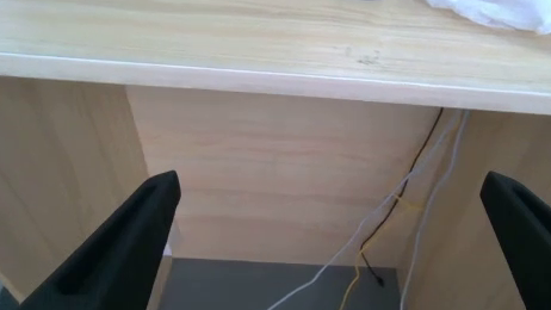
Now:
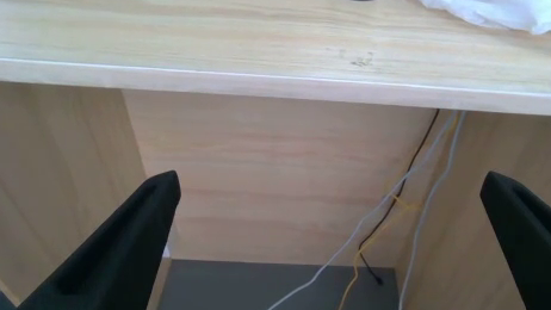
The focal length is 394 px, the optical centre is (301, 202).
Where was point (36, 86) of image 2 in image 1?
[41, 83]
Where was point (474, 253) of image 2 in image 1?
[476, 254]
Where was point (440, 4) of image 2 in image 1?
[446, 3]
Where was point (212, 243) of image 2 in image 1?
[214, 242]
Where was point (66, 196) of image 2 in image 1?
[69, 192]
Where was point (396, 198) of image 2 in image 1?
[398, 198]
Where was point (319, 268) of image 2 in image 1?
[320, 268]
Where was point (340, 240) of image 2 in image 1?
[342, 240]
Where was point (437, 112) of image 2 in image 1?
[440, 111]
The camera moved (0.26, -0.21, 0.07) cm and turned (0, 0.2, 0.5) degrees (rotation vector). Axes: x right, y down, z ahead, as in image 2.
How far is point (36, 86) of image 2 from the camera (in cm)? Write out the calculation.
Match in image 1: (41, 83)
Lens distortion: small
With the camera's turn undone = (41, 83) rotated by (0, -0.2, -0.5) degrees = (38, 85)
Disparity in x = 38 − 36 = 2 px, too small to triangulate
Depth ≈ 59.0 cm
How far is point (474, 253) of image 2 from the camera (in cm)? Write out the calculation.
Match in image 1: (476, 254)
Lens distortion: small
With the camera's turn undone = (476, 254) rotated by (0, -0.2, -0.5) degrees = (475, 252)
Disparity in x = 475 − 474 = 1 px, too small to triangulate
Depth ≈ 78.7 cm
